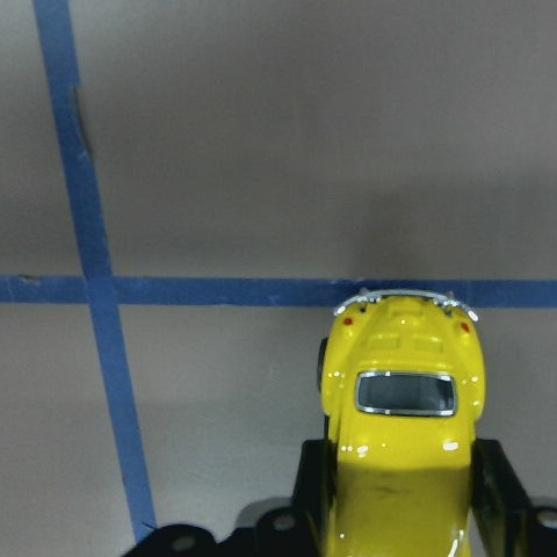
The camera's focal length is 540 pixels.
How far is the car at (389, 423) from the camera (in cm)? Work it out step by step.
Physical size ≈ 3.9 cm
Edges: (326, 423), (475, 423)
Size in the image = 475 - 326 = 149 px
Distance from the camera = focal length × physical size / size in the image = 540 × 3.9 / 149 = 14.1 cm
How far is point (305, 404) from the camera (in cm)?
19.6
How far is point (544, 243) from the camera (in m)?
0.172
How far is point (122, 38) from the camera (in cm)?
15.4
